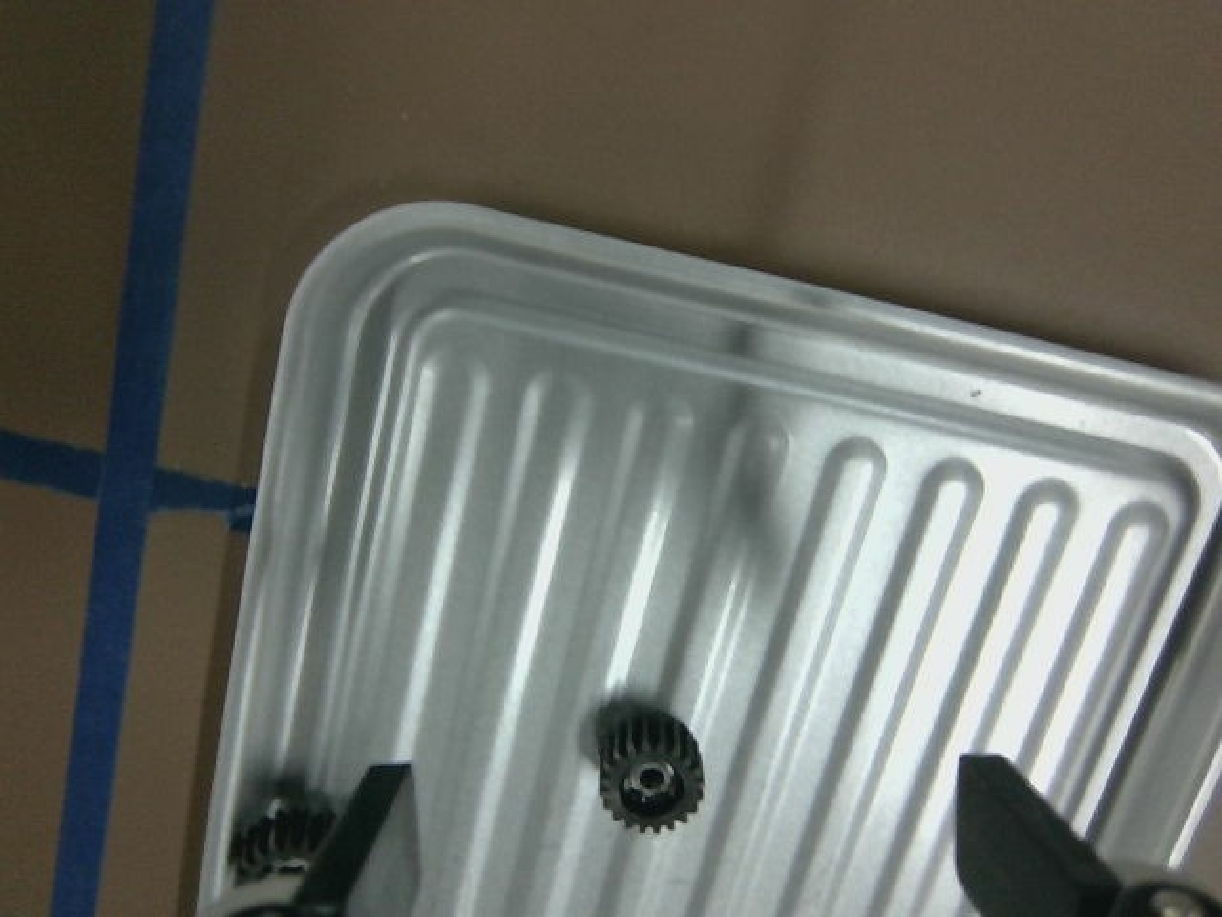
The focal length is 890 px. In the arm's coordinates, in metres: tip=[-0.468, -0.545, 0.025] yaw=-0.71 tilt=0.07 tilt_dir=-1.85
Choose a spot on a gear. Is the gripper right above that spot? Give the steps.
Gear: pixel (652, 772)
Going straight down, the gripper lands at: (669, 722)
Offset right in the picture ≈ -0.004 m
Offset up in the picture ≈ -0.011 m
Picture right, in the arm's axes = (cos(yaw), sin(yaw)) = (cos(-0.71), sin(-0.71)) = (0.758, -0.652)
Picture up, in the arm's axes = (-sin(yaw), cos(yaw)) = (0.652, 0.758)
Move = offset right × picture right + offset up × picture up = -0.004 × (0.758, -0.652) + (-0.011) × (0.652, 0.758) = (-0.010, -0.006) m
Target = tip + move = (-0.468, -0.545) + (-0.010, -0.006) = (-0.478, -0.551) m
Length of the move = √((-0.010)² + (-0.006)²) = 0.012 m
Lined up (within 0.02 m)? 0.012 < 0.02, so yes
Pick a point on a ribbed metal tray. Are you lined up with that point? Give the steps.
Ribbed metal tray: pixel (579, 469)
Going straight down, the gripper lands at: (669, 722)
Offset right in the picture ≈ -0.017 m
Offset up in the picture ≈ 0.052 m
Picture right, in the arm's axes = (cos(yaw), sin(yaw)) = (cos(-0.71), sin(-0.71)) = (0.758, -0.652)
Picture up, in the arm's axes = (-sin(yaw), cos(yaw)) = (0.652, 0.758)
Move = offset right × picture right + offset up × picture up = -0.017 × (0.758, -0.652) + 0.052 × (0.652, 0.758) = (0.021, 0.051) m
Target = tip + move = (-0.468, -0.545) + (0.021, 0.051) = (-0.447, -0.494) m
Length of the move = √(0.021² + 0.051²) = 0.055 m
Lined up (within 0.02 m)? 0.055 ≥ 0.02, so no
